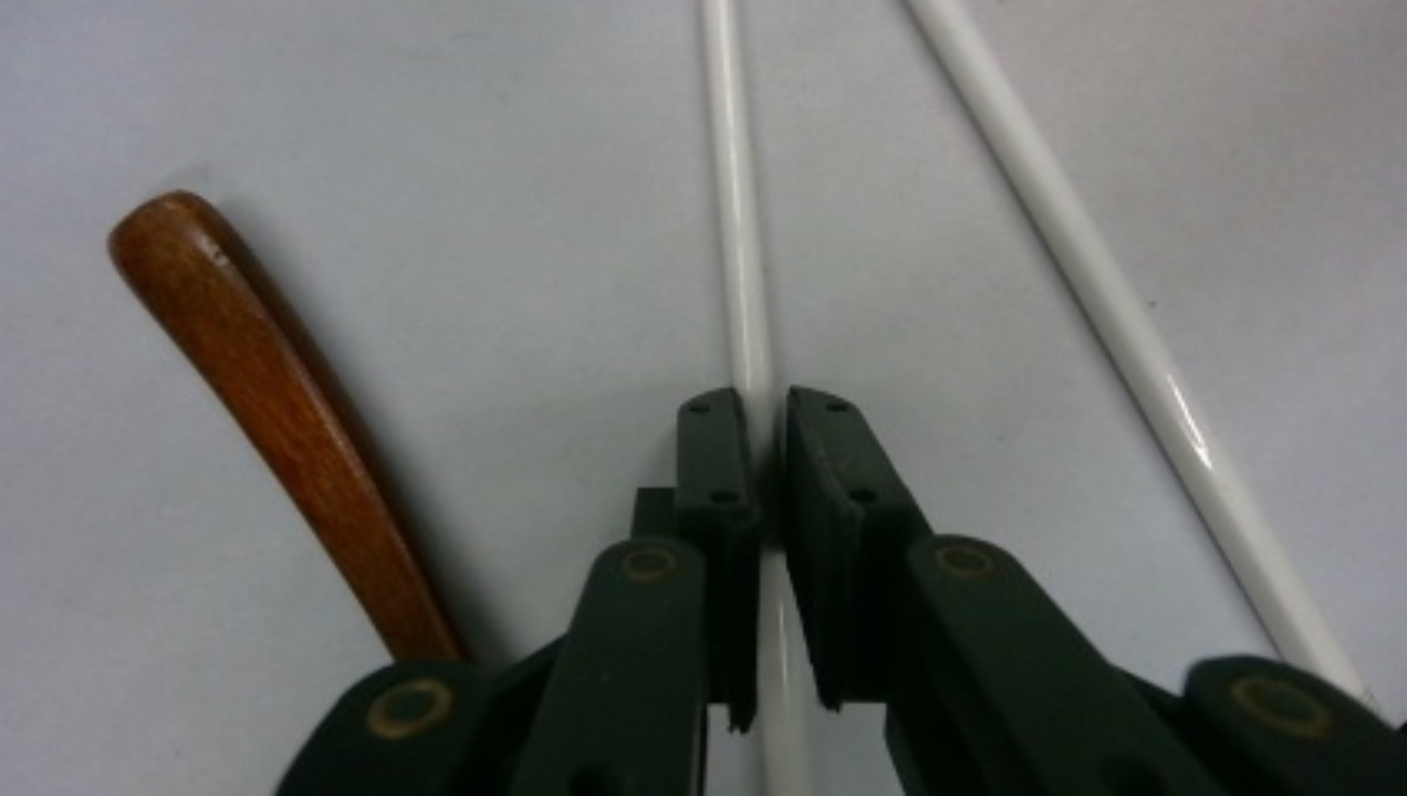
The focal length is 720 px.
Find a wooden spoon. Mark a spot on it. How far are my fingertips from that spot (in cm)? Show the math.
Where the fingertips would meet: at (763, 446), depth ≈ 11.4 cm
Wooden spoon: at (277, 419), depth ≈ 9.8 cm
Forward = object depth - fingertip depth = 9.8 - 11.4 = -1.6 cm
Right of the fingertips ≈ -6.8 cm
Down from the fingertips ≈ -0.5 cm
Straight-line distance = √(forward² + right² + down²) = √((-1.6)² + (-6.8)² + (-0.5)²) = 7.0 cm
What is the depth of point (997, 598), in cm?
6.1
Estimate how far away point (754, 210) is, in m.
0.106
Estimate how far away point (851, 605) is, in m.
0.072
